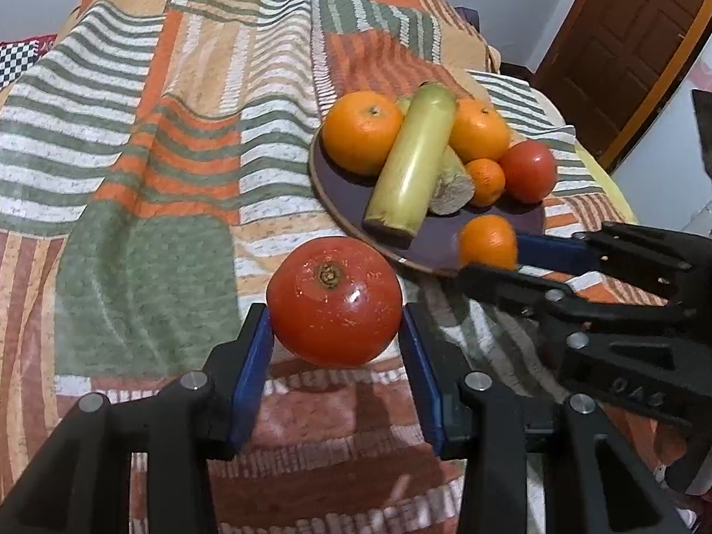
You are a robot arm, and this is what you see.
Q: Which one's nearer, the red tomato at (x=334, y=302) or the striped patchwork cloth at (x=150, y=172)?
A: It looks like the red tomato is nearer.
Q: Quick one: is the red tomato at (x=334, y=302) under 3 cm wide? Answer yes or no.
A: no
